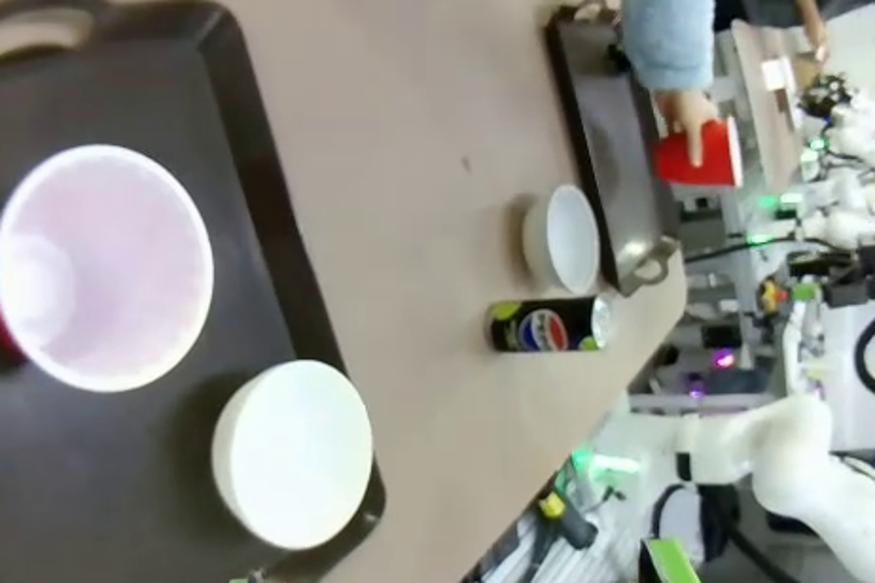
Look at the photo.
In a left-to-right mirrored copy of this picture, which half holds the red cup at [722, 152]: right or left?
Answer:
left
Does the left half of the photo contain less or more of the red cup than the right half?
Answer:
less
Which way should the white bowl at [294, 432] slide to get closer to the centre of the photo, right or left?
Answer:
right
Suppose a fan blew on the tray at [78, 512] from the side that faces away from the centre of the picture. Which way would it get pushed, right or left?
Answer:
right
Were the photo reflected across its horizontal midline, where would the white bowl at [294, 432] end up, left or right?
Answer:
left
